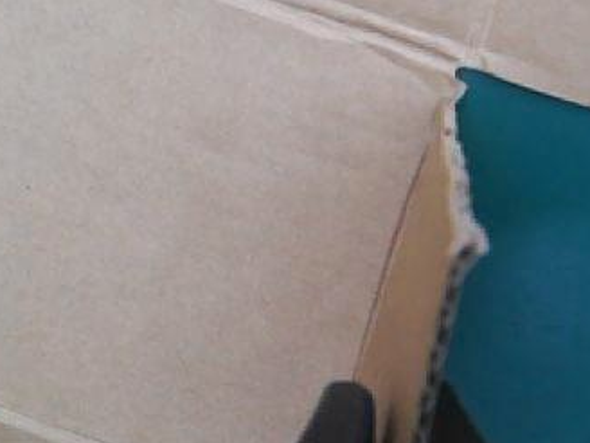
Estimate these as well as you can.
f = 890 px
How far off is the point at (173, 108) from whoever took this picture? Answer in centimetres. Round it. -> Approx. 17 cm
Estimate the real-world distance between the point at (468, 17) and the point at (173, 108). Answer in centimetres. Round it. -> Approx. 6 cm
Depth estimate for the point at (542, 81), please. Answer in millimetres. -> Approx. 152 mm
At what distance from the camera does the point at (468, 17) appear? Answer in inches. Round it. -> Approx. 6 in
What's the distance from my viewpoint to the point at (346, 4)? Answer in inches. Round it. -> Approx. 6 in
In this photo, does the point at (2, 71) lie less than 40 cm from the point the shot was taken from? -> Yes
